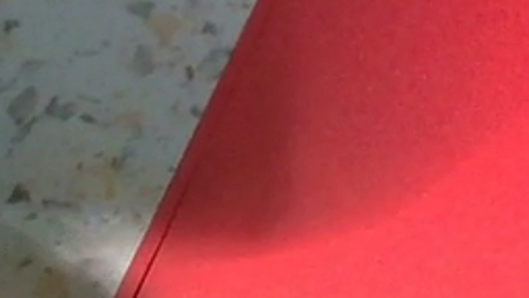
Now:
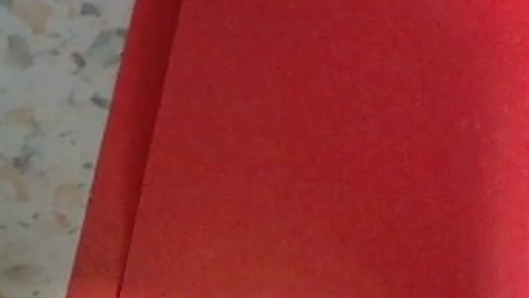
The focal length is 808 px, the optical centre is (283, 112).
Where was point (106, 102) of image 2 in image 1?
[200, 112]
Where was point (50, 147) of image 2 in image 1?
[145, 150]
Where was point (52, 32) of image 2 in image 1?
[175, 45]
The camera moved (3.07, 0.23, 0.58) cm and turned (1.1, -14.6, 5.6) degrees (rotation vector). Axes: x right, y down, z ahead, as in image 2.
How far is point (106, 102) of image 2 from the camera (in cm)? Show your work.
In image 1: (200, 112)
Lens distortion: small
Corrected for the turn = (200, 112) rotated by (-1.1, 14.6, -5.6) degrees = (408, 126)
Shift in x = 408 - 106 = 302 px
Pixels from centre = 408 - 283 = 125 px
Depth = (focal length * move right - pixels from centre * move ahead) / shift = (808 * 3.07 - 125 * 0.58) / 302 = (2480.56 - 72.5) / 302 = 2408.06 / 302 = 8.0 cm
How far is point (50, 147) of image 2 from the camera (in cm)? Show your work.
In image 1: (145, 150)
Lens distortion: small
Corrected for the turn = (145, 150) rotated by (-1.1, 14.6, -5.6) degrees = (357, 168)
Shift in x = 357 - 50 = 307 px
Pixels from centre = 357 - 283 = 74 px
Depth = (focal length * move right - pixels from centre * move ahead) / shift = (808 * 3.07 - 74 * 0.58) / 307 = (2480.56 - 42.92) / 307 = 2437.64 / 307 = 7.9 cm
